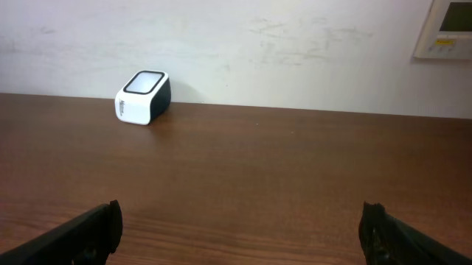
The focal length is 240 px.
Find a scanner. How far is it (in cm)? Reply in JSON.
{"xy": [144, 97], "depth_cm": 50.8}
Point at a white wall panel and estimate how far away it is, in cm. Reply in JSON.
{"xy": [446, 29], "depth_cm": 48.6}
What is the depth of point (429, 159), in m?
0.431
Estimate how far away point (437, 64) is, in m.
0.528
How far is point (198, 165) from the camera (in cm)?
40.4
